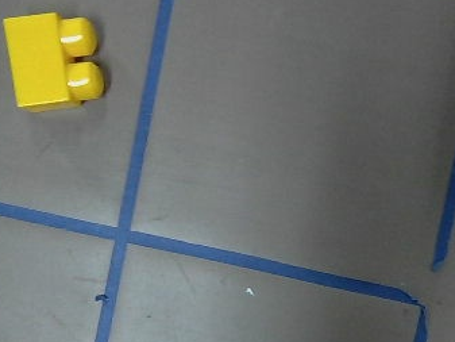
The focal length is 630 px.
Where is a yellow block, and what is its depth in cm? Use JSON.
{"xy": [46, 43], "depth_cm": 44.0}
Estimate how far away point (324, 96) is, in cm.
47.4
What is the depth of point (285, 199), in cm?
47.9
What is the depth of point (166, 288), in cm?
48.3
